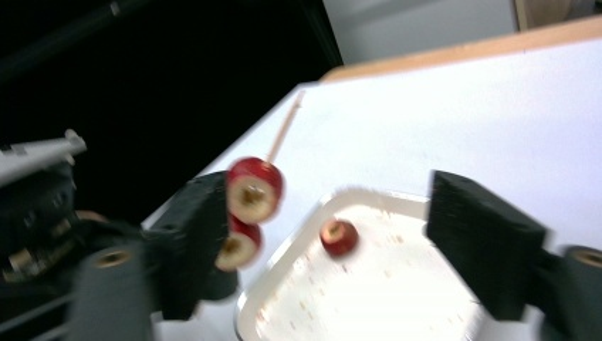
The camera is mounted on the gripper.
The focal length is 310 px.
The distance between the camera and the tray at column 369, row 291 comes out to 8.1 inches.
Of pixel column 199, row 145 and pixel column 359, row 115, the more distant from the viewpoint is pixel column 199, row 145.
Pixel column 598, row 125 and pixel column 90, row 34 sit about 56.0 inches from each other.
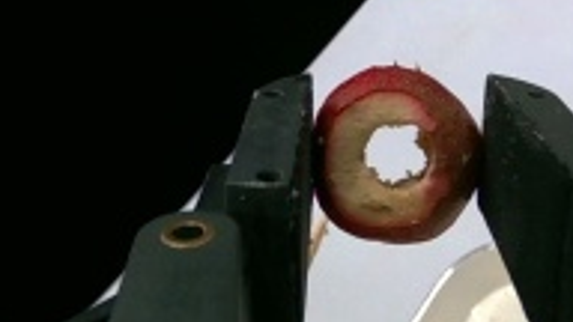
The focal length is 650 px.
The distance between the camera and pixel column 508, row 225 comes out to 3.5 inches.
Of pixel column 446, row 293 and pixel column 496, row 28, the more distant from the viewpoint is pixel column 496, row 28.
Pixel column 446, row 293 and pixel column 455, row 302 sit about 0.2 inches from each other.
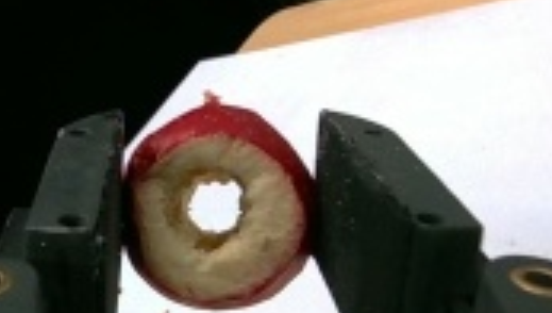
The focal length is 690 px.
The distance between the camera and pixel column 534, row 138 comes out to 12.8 inches.
Of pixel column 378, row 20 and pixel column 400, row 52, the more distant from the viewpoint is pixel column 378, row 20.
Pixel column 151, row 55 and pixel column 164, row 177 sit about 66.0 inches from each other.
